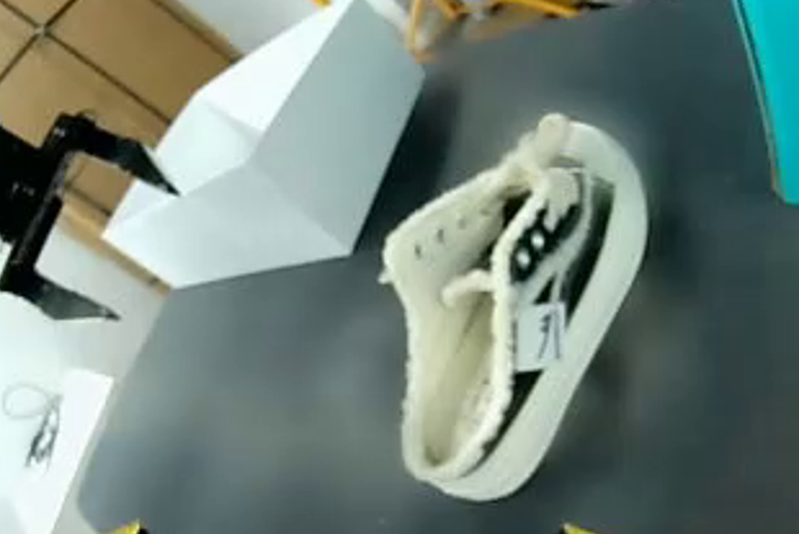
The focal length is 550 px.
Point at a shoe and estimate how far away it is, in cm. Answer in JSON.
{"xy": [511, 274], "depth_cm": 26.4}
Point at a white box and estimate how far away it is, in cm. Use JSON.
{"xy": [277, 158], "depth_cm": 46.1}
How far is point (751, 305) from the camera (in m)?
0.248
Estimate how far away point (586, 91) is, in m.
0.421
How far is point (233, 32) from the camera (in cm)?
169.1
